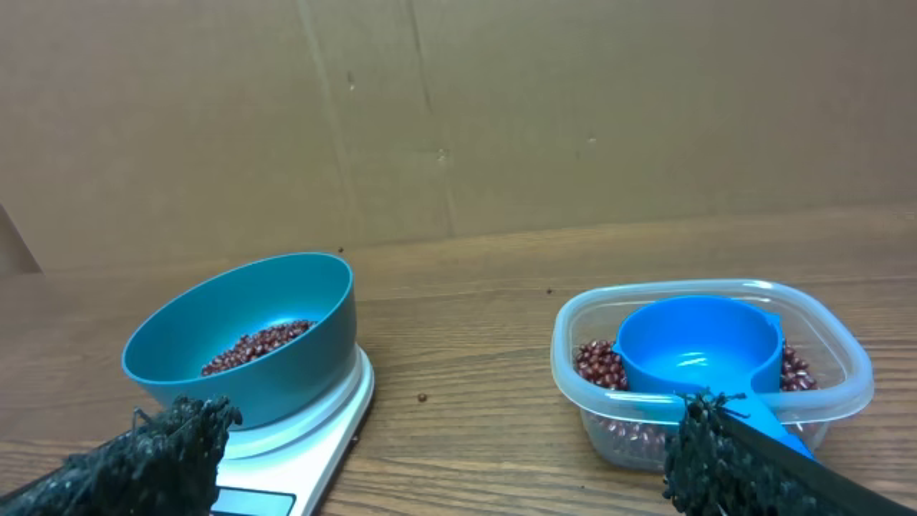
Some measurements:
With respect to the gripper, is the blue scoop seen at (x=698, y=341) located on the left or on the right?

right

Tell the distance of the fingers tips to the bowl seen at (x=291, y=287).

about 362 mm

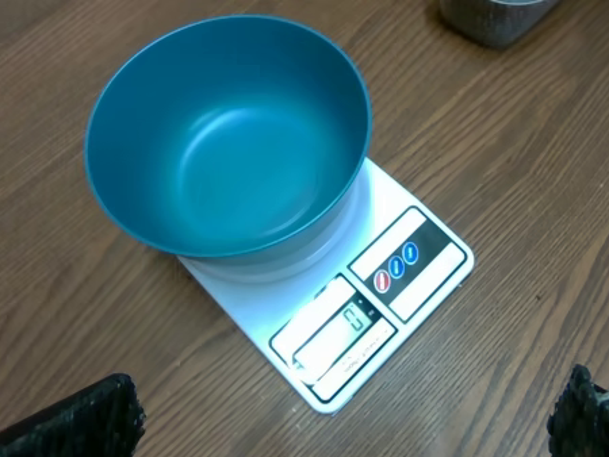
With respect to the gripper, is the white scale seen at (x=328, y=303) located on the left or on the right?

left

Tell the distance of the fingers tips to the bright blue bowl seen at (x=228, y=135).

about 273 mm

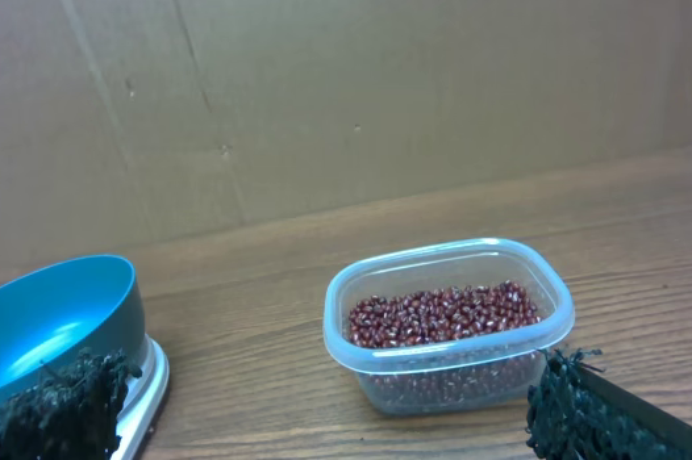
With respect to the gripper, is the bright blue bowl seen at (x=67, y=309) located on the left or on the right?

left

